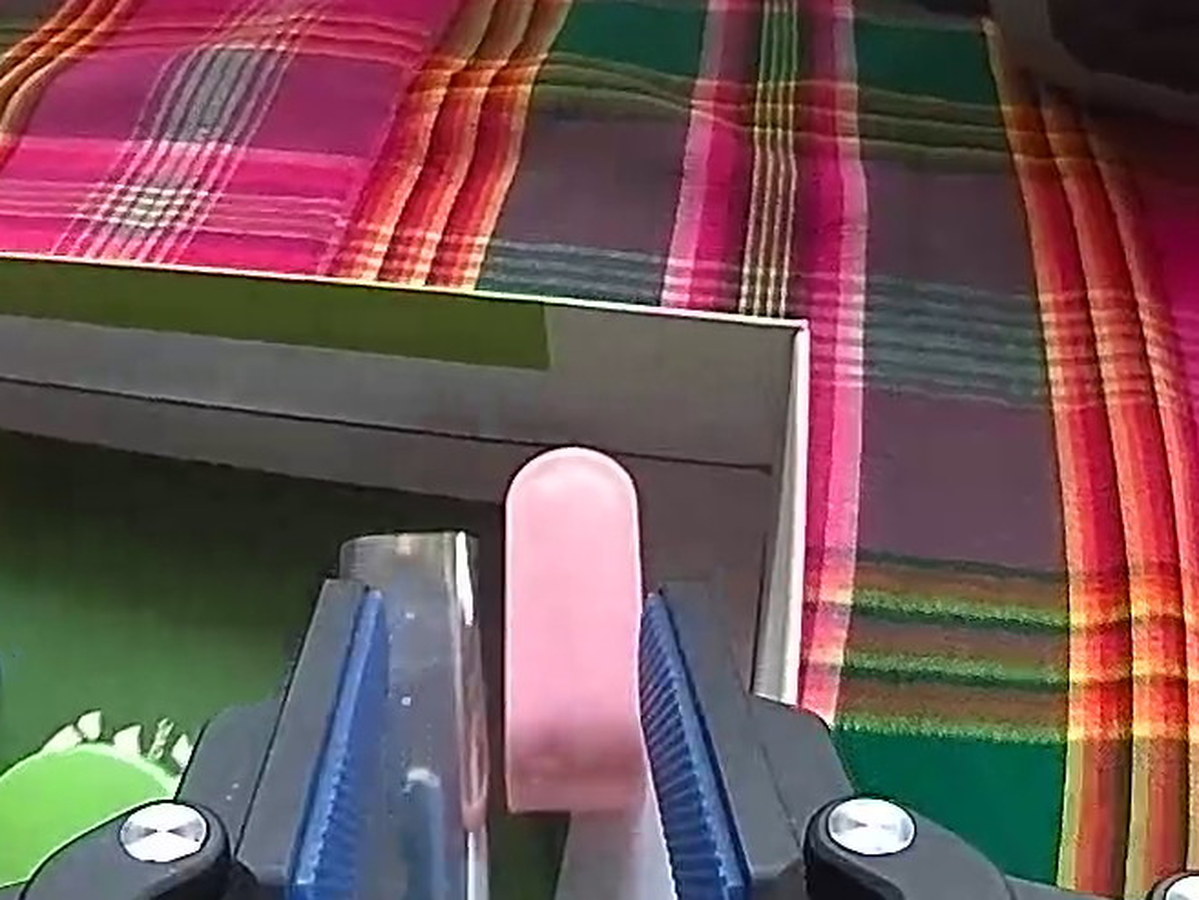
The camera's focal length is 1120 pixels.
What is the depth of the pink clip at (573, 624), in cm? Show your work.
Real size ~ 4.9 cm
Edges: (573, 448), (573, 815)
Apparent size = 815 - 448 = 367 px
Distance = focal length * real size / apparent size = 1120 * 4.9 / 367 = 15.0 cm
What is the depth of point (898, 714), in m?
0.15
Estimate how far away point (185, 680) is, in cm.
16.3
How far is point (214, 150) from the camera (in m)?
0.26
